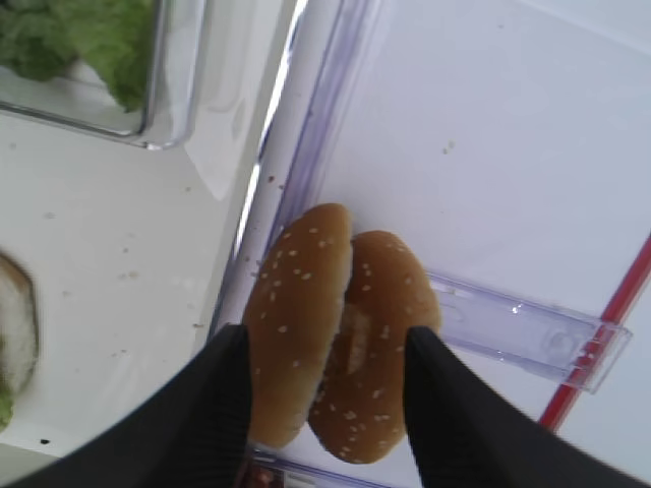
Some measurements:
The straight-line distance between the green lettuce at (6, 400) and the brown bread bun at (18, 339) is 34 millimetres.
